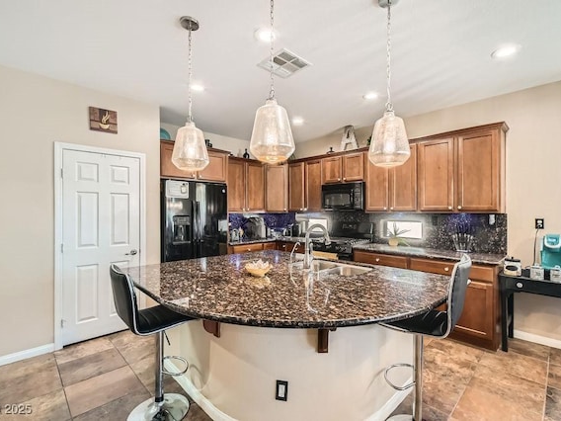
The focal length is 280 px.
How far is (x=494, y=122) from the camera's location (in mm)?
3203

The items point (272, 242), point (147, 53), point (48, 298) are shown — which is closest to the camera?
point (147, 53)

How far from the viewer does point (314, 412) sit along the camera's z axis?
63.0 inches

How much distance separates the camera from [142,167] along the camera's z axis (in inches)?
139

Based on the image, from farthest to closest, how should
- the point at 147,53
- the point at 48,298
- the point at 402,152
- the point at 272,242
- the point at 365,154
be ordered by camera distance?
the point at 272,242 > the point at 365,154 > the point at 48,298 > the point at 147,53 > the point at 402,152

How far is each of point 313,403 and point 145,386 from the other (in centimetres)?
145

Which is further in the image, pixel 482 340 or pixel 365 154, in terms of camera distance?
pixel 365 154

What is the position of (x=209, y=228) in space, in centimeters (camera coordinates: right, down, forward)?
(-100, 26, 411)

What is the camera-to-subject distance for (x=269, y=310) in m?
1.31

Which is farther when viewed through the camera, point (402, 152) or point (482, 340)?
point (482, 340)

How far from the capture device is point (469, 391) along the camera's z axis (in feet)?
7.00

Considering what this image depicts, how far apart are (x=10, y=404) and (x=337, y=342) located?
2417mm

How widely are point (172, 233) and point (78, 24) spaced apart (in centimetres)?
231

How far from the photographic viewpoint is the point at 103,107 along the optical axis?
326cm

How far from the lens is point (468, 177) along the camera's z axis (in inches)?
122

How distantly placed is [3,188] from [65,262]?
874 millimetres

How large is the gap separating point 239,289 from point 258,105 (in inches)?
104

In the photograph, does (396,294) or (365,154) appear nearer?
(396,294)

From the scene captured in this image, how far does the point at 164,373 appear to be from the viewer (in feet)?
6.39

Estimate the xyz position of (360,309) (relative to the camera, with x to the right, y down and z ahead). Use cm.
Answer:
(38, 47, 131)

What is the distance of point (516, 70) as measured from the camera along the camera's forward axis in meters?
2.60

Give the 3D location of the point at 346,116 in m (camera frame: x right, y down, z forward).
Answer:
(0.94, -1.34, 4.00)

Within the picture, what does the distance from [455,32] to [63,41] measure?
9.90 feet
